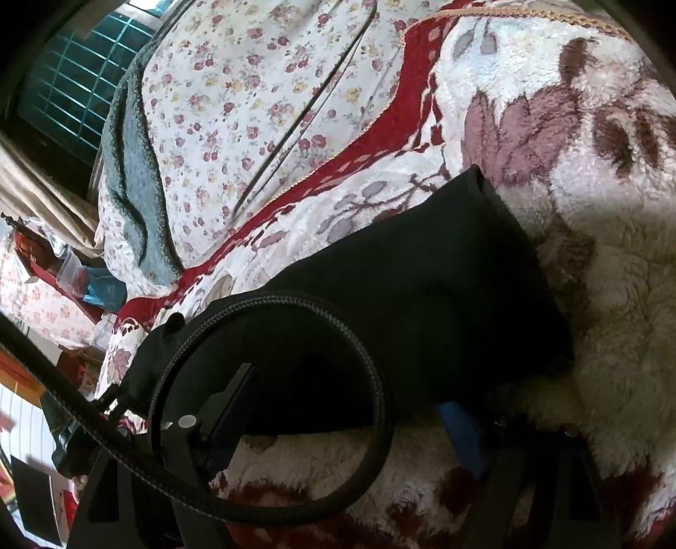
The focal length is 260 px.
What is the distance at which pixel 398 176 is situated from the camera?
0.728ft

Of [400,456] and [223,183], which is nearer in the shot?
[400,456]

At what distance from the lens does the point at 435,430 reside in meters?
0.102

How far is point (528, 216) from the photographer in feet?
0.292

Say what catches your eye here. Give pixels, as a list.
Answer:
- fleece blanket (613,275)

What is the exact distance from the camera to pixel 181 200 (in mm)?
520

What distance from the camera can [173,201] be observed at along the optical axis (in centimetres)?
53.3

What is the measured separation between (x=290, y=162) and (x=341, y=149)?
0.092 m

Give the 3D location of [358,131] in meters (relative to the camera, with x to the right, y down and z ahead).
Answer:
(0.029, -0.265, 0.348)

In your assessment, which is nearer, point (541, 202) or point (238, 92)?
point (541, 202)

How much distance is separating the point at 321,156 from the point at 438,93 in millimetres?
253

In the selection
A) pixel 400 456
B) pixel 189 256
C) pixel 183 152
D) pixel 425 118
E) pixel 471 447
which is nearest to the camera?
pixel 471 447

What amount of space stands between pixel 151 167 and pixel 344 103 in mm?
518

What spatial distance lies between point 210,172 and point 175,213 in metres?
0.183

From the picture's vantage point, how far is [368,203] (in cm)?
21.4

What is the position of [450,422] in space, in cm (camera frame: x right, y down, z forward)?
(4.1, 4.6, 8.4)

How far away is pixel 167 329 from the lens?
12.54 inches

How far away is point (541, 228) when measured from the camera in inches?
3.20
